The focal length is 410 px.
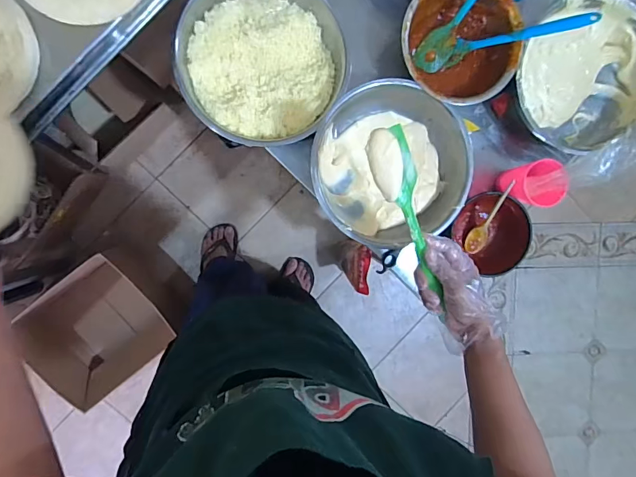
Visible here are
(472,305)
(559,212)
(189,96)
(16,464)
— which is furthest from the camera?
(559,212)

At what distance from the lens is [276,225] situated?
126.9cm

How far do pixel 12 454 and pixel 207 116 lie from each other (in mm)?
476

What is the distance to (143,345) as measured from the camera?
41.60 inches

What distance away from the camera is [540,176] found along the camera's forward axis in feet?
2.194

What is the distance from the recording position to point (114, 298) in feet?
4.077

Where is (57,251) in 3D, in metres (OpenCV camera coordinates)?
(-0.729, 0.037, 1.155)

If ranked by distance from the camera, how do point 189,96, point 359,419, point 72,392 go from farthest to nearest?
point 72,392 > point 189,96 > point 359,419

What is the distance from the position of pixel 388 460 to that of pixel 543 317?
138.0 cm

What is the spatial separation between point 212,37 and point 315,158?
0.827 feet

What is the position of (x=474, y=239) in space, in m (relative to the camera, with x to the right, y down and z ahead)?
(0.293, 0.002, 0.750)

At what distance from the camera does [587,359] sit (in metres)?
1.470

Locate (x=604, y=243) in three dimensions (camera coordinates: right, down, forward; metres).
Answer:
(1.014, 0.016, 1.416)

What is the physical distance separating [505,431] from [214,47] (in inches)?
26.58

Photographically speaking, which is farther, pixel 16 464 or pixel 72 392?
pixel 72 392

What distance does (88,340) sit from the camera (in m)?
1.238

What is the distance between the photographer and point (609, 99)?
0.753 meters

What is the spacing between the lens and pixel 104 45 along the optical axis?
0.457m

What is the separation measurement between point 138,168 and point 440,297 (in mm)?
1003

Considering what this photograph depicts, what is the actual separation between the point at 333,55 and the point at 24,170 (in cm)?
48.1

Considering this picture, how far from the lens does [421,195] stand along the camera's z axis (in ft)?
2.337

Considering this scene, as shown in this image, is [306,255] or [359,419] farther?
[306,255]

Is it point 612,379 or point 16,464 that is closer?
point 16,464
